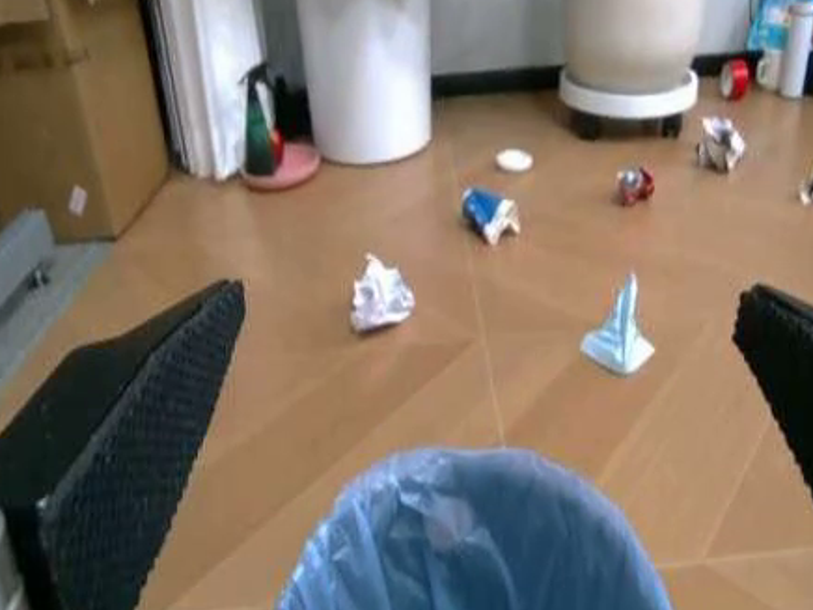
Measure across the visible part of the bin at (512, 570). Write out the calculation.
True size ≈ 22.1 cm
Endpoints: (295, 570), (655, 570)
Size in pixels = 655 − 295 = 360 px
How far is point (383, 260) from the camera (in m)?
1.24
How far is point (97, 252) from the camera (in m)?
1.33
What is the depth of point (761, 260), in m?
1.17
